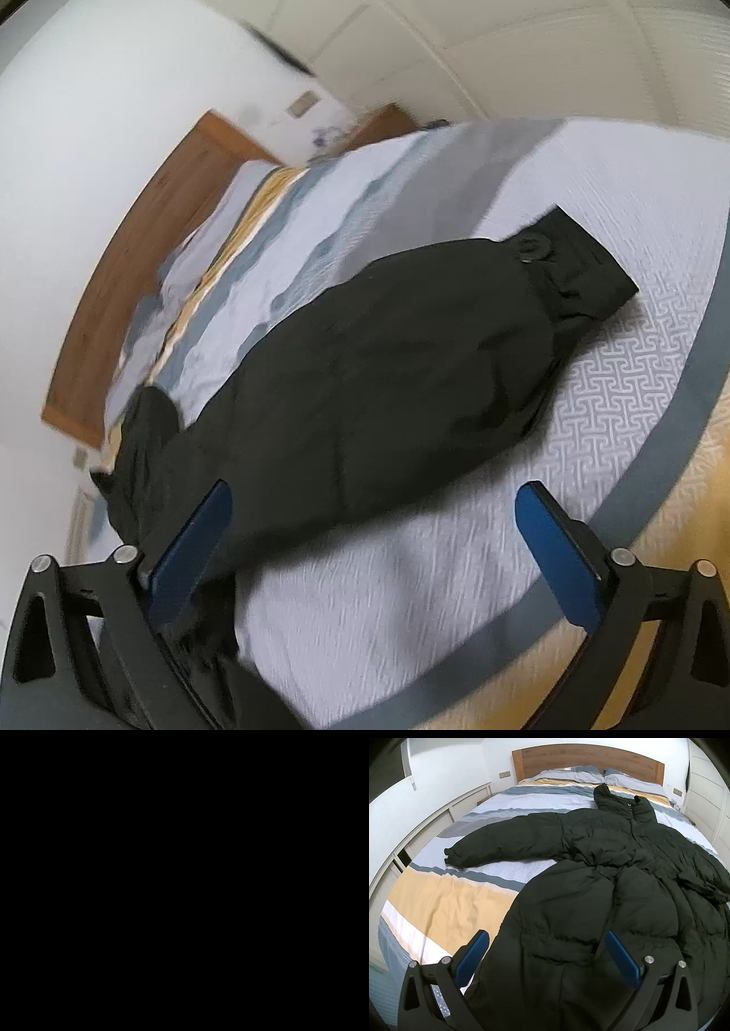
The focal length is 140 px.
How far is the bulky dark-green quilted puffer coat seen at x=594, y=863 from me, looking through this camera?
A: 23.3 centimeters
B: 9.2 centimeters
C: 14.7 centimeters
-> A
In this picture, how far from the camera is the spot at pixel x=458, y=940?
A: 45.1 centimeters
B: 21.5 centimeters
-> B
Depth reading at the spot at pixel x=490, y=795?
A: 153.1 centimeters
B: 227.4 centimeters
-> A
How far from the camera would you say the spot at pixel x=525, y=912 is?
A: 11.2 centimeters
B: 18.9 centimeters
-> B
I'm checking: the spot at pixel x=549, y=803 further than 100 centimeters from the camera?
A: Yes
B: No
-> B
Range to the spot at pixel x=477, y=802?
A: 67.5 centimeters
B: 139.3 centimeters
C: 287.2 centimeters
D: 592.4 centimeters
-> B
